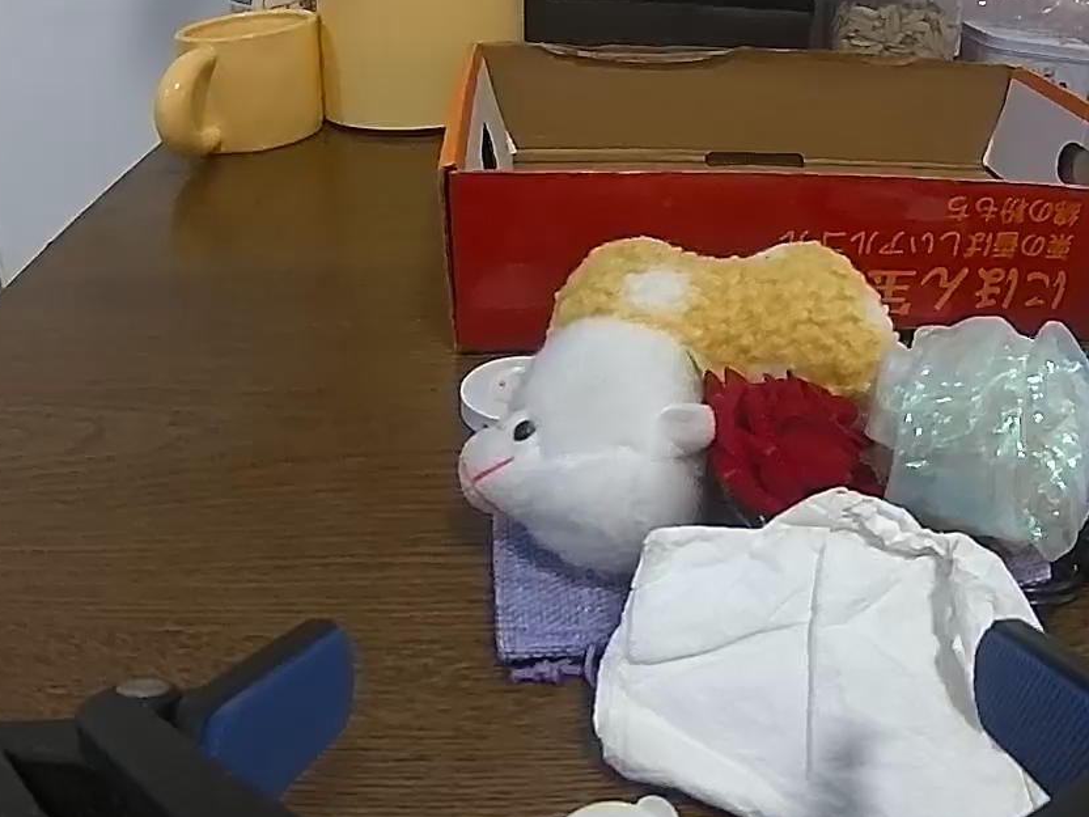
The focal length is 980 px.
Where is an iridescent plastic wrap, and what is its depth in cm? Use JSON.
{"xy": [994, 431], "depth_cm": 21.9}
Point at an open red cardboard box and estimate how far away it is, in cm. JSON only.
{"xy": [672, 206], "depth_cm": 33.4}
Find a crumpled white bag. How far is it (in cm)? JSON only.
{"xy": [804, 667], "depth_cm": 20.6}
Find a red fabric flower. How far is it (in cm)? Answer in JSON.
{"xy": [784, 437], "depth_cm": 23.4}
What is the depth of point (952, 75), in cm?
55.3
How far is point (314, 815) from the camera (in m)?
0.190
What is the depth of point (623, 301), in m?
0.275
